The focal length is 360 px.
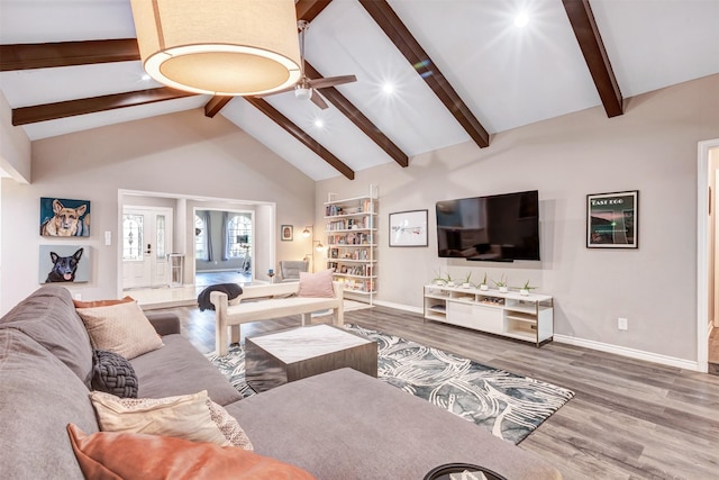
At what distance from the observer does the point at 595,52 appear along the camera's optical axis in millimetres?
3248

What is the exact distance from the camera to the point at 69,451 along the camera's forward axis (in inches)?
30.3

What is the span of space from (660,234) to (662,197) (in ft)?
1.22

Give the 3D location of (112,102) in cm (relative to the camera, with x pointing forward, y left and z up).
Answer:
(486, 336, 187)

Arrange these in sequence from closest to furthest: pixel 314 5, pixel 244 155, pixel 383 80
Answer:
1. pixel 314 5
2. pixel 383 80
3. pixel 244 155

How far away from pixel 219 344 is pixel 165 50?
10.9 feet

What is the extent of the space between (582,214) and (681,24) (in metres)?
1.88

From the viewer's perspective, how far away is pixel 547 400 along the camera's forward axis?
9.00 feet

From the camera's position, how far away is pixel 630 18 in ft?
10.2

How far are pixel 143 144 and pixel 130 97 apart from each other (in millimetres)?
1294

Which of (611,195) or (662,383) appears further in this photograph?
(611,195)

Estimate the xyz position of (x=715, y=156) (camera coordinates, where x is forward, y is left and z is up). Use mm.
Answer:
(4648, -4628, 1082)

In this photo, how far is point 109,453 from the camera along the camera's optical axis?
0.79 metres

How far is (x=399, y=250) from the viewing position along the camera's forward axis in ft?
21.1

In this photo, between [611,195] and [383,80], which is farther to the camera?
[383,80]

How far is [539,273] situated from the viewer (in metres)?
4.50

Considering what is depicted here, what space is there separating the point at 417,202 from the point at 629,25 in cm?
347

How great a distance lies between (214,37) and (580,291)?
4457mm

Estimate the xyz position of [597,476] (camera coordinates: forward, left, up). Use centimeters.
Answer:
(192, -128, -127)

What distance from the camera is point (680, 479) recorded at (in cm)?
190

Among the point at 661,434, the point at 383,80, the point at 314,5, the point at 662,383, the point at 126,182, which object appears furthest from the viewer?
the point at 126,182

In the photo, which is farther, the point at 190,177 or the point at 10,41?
the point at 190,177

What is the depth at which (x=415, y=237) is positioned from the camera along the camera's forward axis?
6.11 meters
